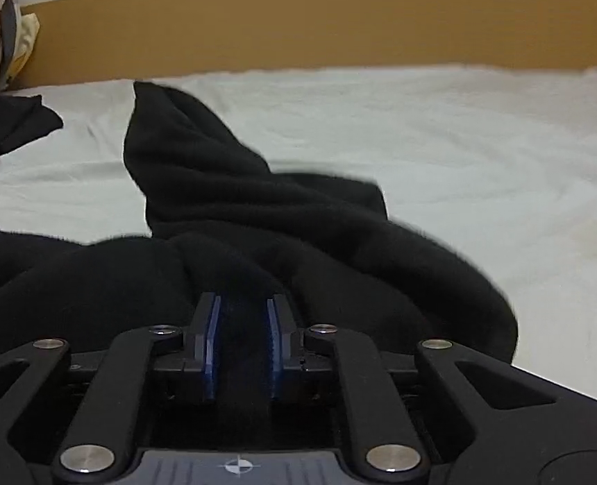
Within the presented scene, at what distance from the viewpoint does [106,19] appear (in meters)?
0.99

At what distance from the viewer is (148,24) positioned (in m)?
0.99

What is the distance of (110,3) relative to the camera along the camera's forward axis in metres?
0.98

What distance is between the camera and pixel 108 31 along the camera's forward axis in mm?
1004

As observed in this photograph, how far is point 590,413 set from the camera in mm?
65

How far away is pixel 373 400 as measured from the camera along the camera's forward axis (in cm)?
7.4

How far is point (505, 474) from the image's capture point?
5.7 cm

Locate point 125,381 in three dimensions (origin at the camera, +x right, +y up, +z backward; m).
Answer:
(-0.026, -0.022, -0.075)

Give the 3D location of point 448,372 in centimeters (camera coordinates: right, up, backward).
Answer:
(2.5, -2.2, -8.1)

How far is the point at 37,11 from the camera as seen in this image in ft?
3.27

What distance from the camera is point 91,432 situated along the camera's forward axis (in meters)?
0.06

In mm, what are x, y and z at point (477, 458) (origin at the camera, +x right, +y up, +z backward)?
(24, -28, -60)
